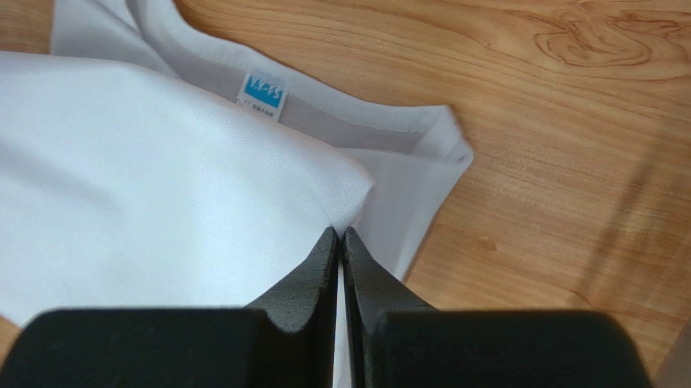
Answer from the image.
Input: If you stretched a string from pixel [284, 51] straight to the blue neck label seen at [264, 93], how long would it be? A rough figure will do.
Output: 1 inch.
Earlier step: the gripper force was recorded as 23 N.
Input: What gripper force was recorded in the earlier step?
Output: The recorded gripper force was 23 N.
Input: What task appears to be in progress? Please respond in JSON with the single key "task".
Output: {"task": "folding or handling a fabric item"}
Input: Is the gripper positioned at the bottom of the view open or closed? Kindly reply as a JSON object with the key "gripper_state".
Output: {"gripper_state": "closed"}
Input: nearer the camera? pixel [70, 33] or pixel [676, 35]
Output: Pixel [676, 35].
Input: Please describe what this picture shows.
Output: A dark two-fingered gripper is positioned at the edge of a white fabric item with a small blue and white label, which lies on a wooden surface.
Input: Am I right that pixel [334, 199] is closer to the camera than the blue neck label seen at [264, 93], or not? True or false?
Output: True.
